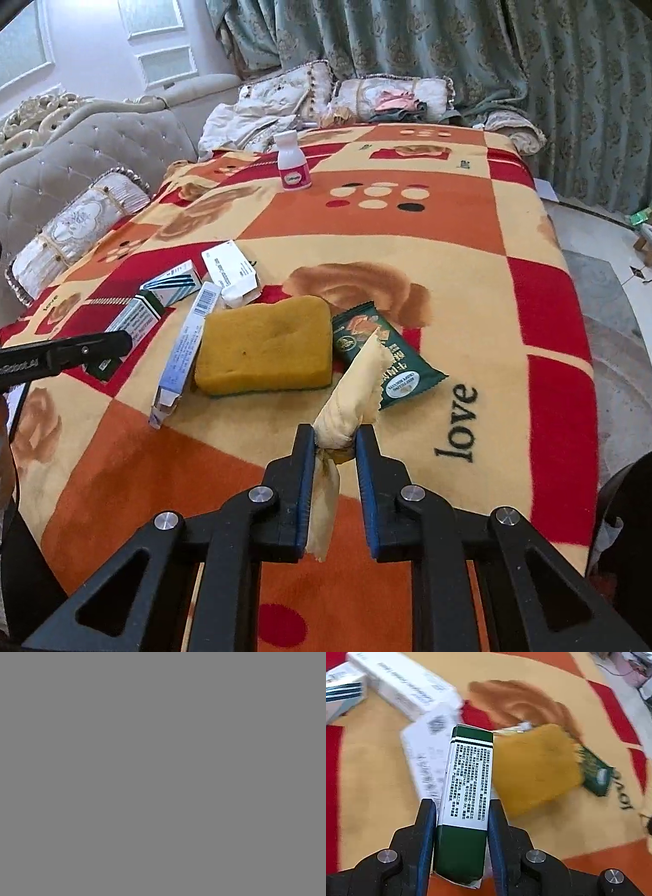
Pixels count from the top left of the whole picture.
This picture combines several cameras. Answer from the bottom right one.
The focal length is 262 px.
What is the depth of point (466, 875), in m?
0.100
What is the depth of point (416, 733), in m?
0.198
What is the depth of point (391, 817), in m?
0.178
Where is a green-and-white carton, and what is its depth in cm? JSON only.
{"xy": [465, 790], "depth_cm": 11.8}
